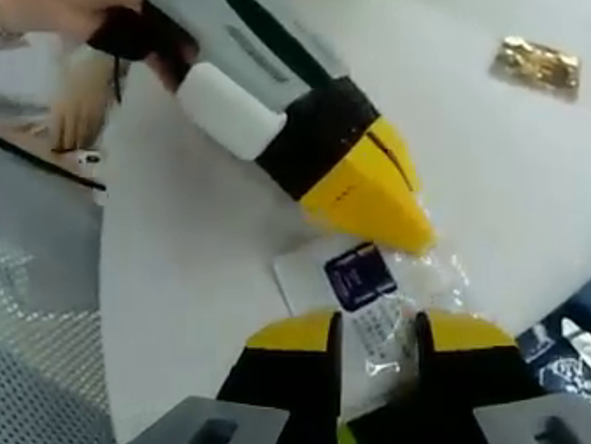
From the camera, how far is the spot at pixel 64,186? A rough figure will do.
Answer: around 0.20 m
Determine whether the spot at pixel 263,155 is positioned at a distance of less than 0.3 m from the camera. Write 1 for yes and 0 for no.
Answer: 1
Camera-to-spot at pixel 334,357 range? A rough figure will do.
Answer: around 0.09 m
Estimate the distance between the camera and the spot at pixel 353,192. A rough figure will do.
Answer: around 0.11 m
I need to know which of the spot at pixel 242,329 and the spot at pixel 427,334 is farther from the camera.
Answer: the spot at pixel 242,329
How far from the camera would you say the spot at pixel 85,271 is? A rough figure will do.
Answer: around 0.17 m
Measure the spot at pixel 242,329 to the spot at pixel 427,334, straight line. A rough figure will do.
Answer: around 0.07 m
